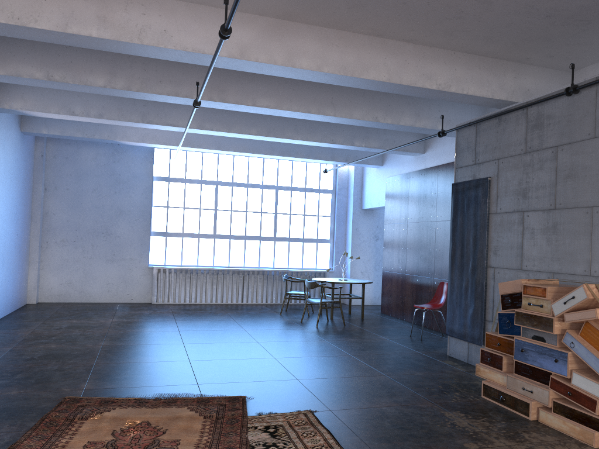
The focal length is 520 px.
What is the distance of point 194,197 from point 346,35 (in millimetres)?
7683

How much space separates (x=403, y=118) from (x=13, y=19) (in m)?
5.32

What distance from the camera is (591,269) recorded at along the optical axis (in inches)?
204

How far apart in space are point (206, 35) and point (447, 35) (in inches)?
106

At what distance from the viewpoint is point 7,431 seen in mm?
3984

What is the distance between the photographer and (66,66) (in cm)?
662

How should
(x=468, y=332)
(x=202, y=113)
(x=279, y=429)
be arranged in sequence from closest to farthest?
(x=279, y=429), (x=468, y=332), (x=202, y=113)

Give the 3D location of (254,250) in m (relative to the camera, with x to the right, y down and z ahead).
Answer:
(-1.69, 0.37, 13.12)

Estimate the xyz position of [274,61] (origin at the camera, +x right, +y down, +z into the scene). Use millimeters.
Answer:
(-510, -1888, 5614)

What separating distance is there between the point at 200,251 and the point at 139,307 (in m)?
2.06

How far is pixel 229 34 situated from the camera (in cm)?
422

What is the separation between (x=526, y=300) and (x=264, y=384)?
283 centimetres

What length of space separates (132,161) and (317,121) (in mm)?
4923

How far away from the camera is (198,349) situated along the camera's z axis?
7.21 meters

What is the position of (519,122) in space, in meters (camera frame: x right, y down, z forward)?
(2.41, -1.38, 6.30)

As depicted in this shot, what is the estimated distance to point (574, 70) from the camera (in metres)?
6.83

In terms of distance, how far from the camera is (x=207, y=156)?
12.8 metres

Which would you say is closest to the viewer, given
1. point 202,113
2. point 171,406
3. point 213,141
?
point 171,406

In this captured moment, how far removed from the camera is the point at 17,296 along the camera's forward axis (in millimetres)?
10276

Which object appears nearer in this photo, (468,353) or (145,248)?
(468,353)

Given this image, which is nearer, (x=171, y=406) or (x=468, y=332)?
(x=171, y=406)

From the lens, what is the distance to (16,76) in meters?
6.44

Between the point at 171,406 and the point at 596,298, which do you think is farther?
the point at 171,406
